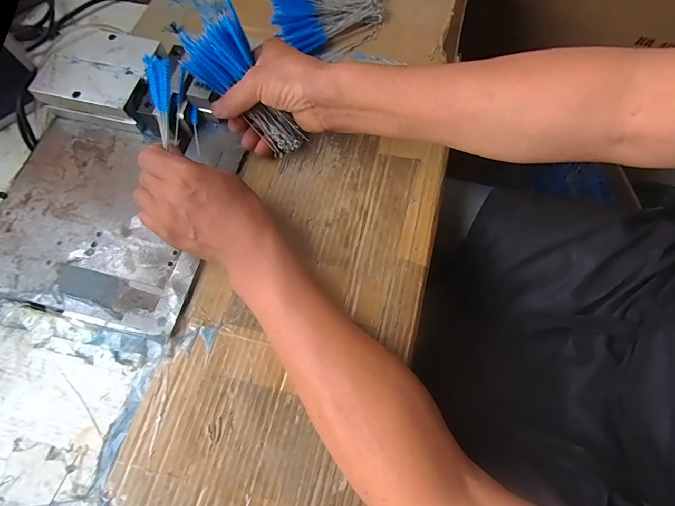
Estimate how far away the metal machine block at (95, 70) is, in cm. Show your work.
Edge pixels: (36, 74), (142, 96)
True span ≈ 12.2 cm
Span in pixels = sqrt((142 - 36)^2 + (96 - 74)^2) = 108 px
Focal length ≈ 370 px
Distance from the camera = focal length * true span / span in pixels = 370 * 12.2 / 108 = 41.8 cm
